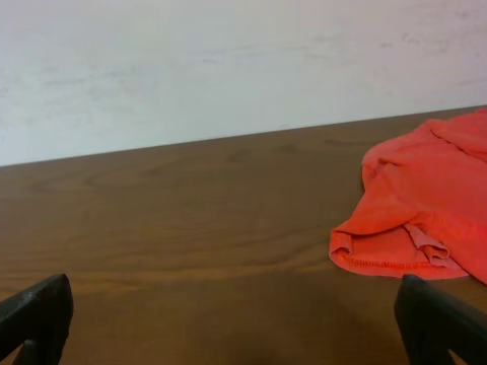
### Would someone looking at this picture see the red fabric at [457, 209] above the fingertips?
Yes.

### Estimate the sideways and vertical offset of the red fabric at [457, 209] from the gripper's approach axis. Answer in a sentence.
The gripper should go 22.8 centimeters right and 9.4 centimeters down.

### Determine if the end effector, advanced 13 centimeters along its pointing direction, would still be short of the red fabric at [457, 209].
Yes

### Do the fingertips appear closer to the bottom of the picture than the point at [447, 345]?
No.

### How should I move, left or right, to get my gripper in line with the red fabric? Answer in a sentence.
That's right.

